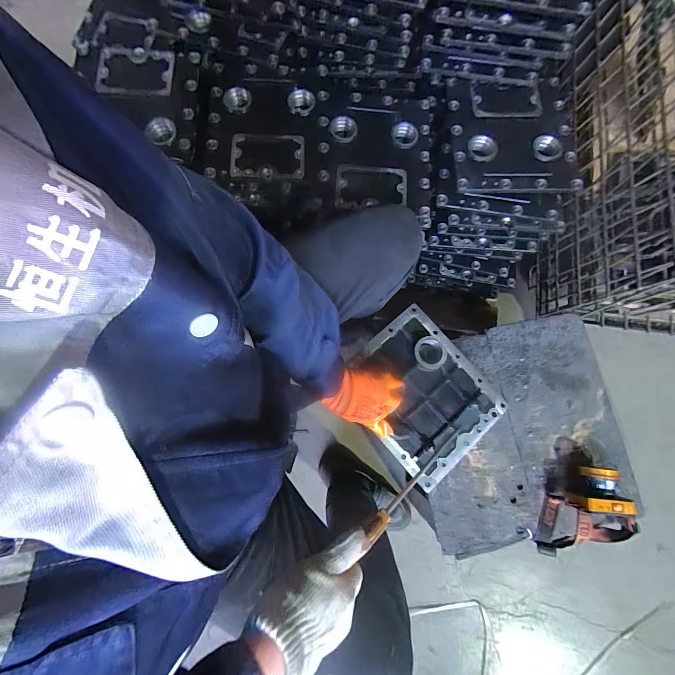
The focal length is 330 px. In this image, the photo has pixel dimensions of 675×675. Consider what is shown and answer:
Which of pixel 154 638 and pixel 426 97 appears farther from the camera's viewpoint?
pixel 426 97

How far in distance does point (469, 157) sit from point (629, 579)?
103.9cm

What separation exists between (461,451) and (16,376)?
1.890 feet

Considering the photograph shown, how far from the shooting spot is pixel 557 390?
594 mm

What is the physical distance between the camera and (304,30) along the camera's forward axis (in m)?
0.641

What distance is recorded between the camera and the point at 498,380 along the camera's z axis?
0.597m

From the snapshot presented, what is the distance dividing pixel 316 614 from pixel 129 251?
31.1cm

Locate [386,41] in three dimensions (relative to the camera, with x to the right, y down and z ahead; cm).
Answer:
(9.2, -54.9, 61.1)

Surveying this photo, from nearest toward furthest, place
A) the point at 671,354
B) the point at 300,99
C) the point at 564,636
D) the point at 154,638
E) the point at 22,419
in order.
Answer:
the point at 22,419 < the point at 154,638 < the point at 300,99 < the point at 564,636 < the point at 671,354

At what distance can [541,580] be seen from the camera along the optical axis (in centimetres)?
79.8

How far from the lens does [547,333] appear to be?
60.8 centimetres

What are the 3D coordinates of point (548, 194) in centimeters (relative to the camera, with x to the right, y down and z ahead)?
(35.9, -24.4, 55.9)

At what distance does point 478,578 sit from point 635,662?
1.284 feet

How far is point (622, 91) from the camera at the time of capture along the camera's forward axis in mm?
633

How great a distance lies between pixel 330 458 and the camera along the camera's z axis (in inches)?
34.18

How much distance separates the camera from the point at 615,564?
801 millimetres

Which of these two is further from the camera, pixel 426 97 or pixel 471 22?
pixel 426 97

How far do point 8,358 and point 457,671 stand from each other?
1.074 m

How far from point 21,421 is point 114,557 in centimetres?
7.7

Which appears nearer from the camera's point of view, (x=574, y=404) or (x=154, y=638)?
(x=154, y=638)

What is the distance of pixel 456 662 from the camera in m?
0.763

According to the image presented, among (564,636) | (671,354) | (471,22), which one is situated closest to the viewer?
(471,22)

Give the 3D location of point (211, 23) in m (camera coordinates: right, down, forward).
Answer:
(-0.243, -0.607, 0.634)
